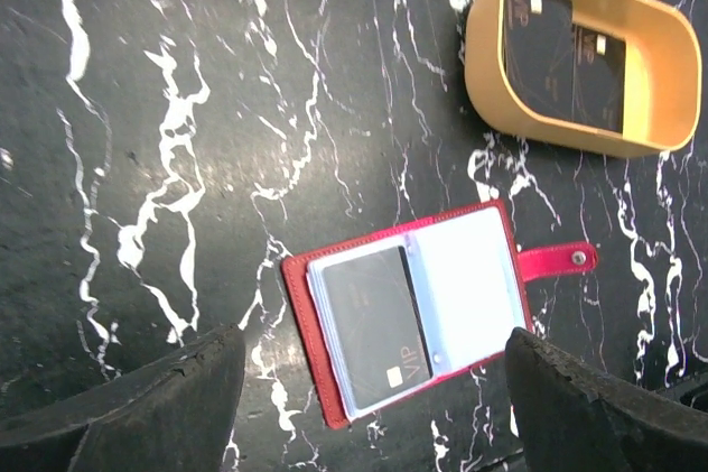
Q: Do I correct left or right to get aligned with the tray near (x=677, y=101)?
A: Right
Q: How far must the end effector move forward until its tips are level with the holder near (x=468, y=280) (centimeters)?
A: Approx. 11 centimeters
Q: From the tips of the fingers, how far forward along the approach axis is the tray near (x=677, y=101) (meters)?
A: Approx. 0.25 meters
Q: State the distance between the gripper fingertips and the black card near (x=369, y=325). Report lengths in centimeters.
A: Approx. 13 centimeters
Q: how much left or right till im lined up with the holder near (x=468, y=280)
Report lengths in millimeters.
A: Right 59 millimeters
